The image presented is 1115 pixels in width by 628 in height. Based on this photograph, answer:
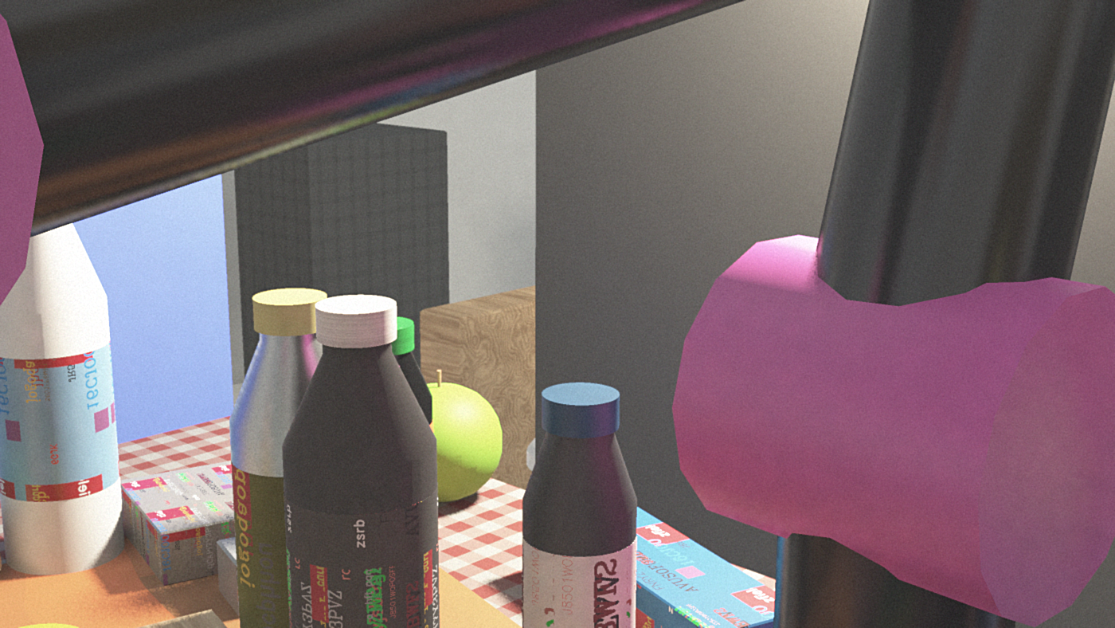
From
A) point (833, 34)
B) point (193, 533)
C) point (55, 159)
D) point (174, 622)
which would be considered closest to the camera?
point (55, 159)

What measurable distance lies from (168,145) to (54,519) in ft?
1.52

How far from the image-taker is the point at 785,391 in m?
0.43

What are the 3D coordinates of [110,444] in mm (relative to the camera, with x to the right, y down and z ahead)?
(-233, 68, 713)

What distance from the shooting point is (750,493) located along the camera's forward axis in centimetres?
45.3

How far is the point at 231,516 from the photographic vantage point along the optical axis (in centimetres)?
70.6

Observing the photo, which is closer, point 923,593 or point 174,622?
point 923,593

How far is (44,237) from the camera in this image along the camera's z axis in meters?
0.68

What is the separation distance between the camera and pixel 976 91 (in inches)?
16.44

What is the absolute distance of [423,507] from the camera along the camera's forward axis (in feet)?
1.69

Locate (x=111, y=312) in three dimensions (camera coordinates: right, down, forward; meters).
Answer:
(-0.320, -0.001, 0.980)

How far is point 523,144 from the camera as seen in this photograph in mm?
3682

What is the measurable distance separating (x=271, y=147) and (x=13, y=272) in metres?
0.07

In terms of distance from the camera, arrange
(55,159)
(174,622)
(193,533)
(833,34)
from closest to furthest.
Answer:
(55,159) → (174,622) → (193,533) → (833,34)

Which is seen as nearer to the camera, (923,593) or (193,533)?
(923,593)

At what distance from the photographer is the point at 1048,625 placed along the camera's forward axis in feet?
2.98

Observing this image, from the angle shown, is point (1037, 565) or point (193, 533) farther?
point (193, 533)

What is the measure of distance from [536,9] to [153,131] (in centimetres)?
9.6

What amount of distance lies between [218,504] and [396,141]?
2197 millimetres

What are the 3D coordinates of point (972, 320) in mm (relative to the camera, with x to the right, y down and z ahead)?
(123, 2, 405)

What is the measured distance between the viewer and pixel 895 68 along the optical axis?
43.2 cm

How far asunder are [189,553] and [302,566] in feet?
0.67

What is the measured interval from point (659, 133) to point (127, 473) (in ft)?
1.56
